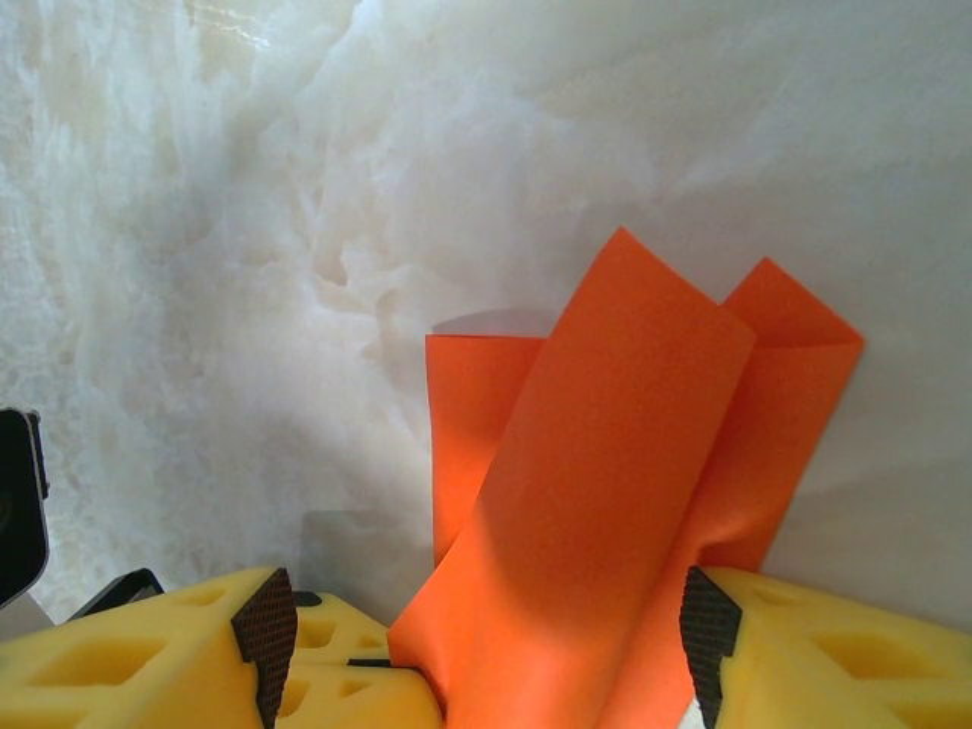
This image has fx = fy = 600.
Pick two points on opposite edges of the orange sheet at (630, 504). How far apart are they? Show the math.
True size: about 6.6 cm
Endpoints: (431, 410), (752, 562)
Size in pixels = sqrt((752 - 431)^2 + (562 - 410)^2) = 355 px
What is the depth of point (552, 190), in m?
0.103
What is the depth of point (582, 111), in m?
0.097
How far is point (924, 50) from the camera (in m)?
0.068
